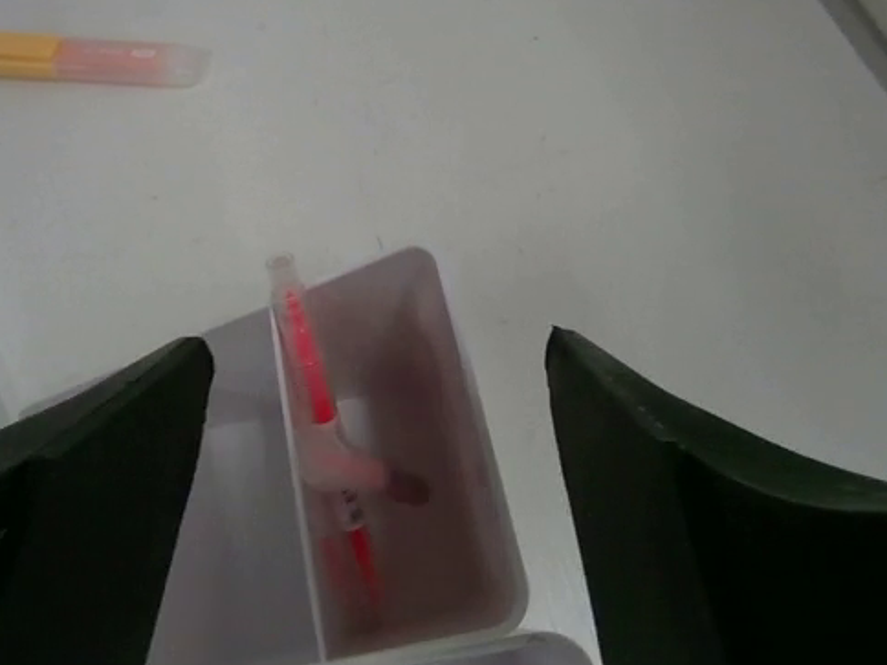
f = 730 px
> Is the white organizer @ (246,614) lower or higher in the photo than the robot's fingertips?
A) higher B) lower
B
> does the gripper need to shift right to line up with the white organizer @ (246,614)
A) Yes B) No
B
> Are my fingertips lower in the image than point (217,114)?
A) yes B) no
A
